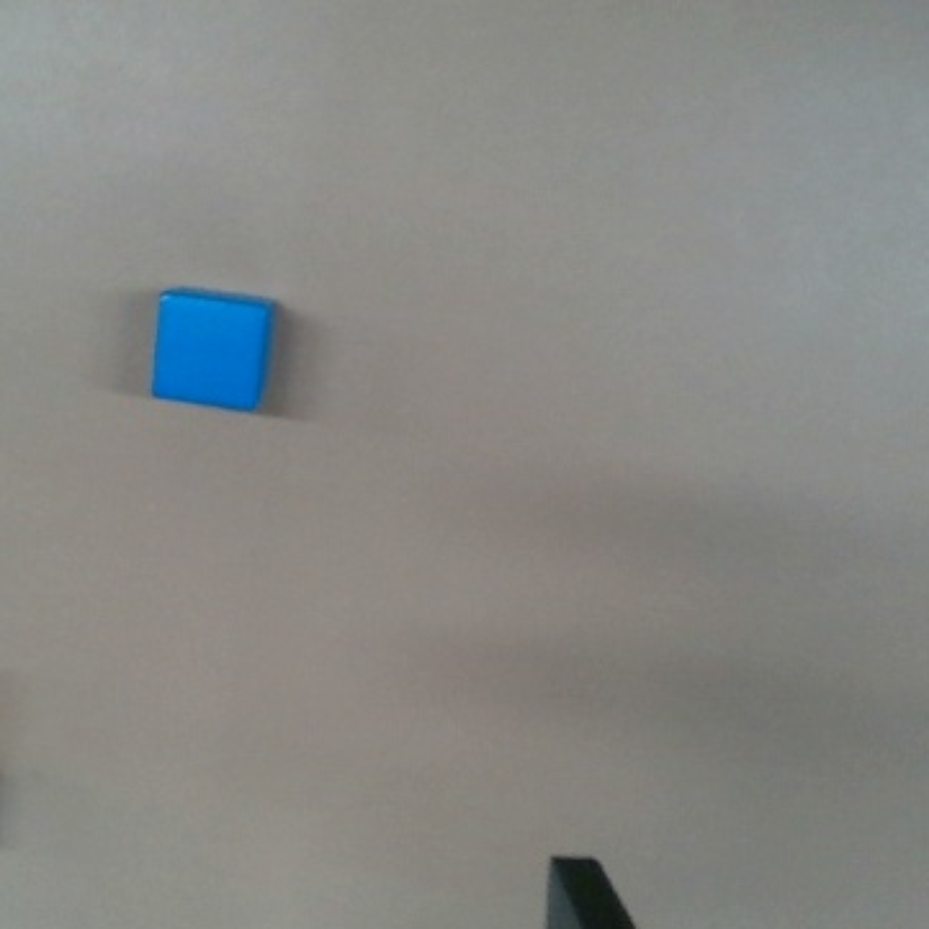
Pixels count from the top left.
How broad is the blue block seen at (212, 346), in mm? Approximately 51 millimetres.
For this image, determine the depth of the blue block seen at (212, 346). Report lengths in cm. Approximately 47.4 centimetres.
